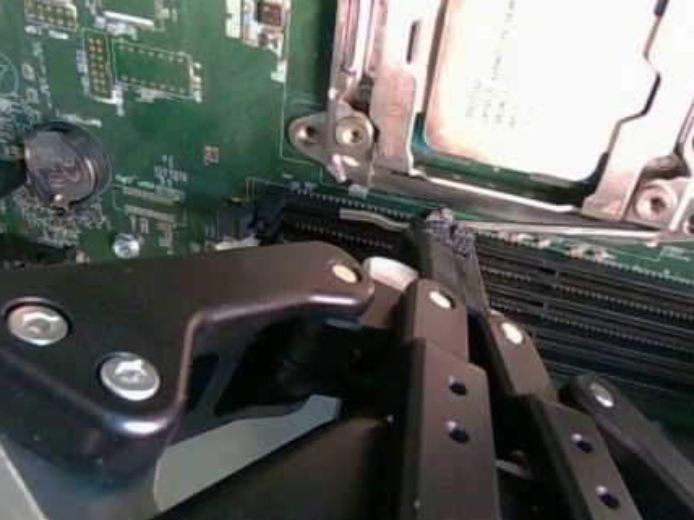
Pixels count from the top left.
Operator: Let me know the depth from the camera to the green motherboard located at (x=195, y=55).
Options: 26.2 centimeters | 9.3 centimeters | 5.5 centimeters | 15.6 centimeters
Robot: 15.6 centimeters
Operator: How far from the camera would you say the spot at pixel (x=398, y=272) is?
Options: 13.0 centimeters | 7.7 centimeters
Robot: 13.0 centimeters
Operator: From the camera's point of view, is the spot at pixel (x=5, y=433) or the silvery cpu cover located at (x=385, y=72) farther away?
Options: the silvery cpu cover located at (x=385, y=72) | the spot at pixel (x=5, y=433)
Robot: the silvery cpu cover located at (x=385, y=72)
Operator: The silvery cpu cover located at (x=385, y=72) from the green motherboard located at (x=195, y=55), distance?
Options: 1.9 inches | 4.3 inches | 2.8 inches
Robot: 1.9 inches
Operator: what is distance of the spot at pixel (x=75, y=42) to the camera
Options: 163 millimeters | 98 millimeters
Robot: 163 millimeters
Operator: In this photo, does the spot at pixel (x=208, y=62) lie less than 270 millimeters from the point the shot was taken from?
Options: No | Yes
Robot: Yes
